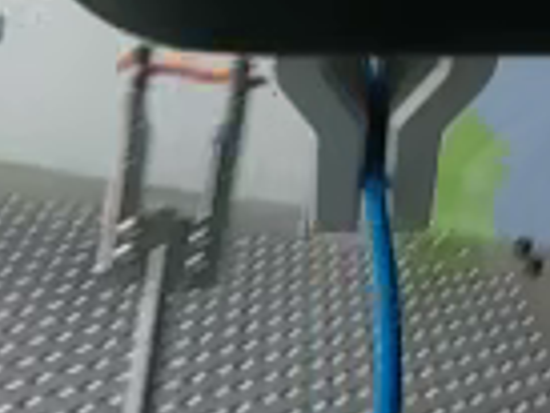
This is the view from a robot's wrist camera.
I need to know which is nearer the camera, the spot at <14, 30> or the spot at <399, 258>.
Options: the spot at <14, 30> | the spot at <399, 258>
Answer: the spot at <399, 258>
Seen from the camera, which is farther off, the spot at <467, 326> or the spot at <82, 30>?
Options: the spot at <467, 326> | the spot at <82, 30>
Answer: the spot at <82, 30>
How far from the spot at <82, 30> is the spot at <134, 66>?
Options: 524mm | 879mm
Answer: 879mm
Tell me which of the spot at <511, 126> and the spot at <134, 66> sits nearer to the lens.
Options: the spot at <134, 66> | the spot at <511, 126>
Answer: the spot at <134, 66>
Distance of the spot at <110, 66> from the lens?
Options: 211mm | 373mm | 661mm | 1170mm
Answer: 1170mm
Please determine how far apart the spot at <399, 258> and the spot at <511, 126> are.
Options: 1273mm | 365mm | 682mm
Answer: 365mm
